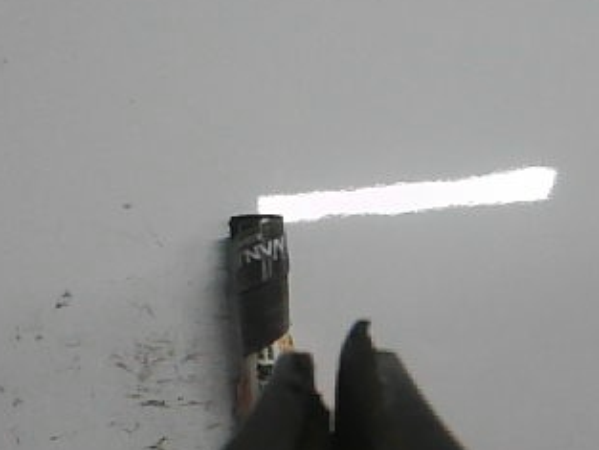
### From the camera, how far is point (347, 278)?
Maybe 366 mm.

### Estimate how far from the lens point (485, 205) is.
Roughly 373 mm.

### What's the camera depth reading for point (310, 135)?
It's about 364 mm away.

### please estimate depth for point (199, 385)
About 358 mm from the camera.

### How far is point (508, 148) from where the picture was taken?
374 mm or so.

### What is the depth value of point (431, 104)?
370 mm, roughly.

### In this picture, how far from the camera is point (515, 410)?
About 373 mm.

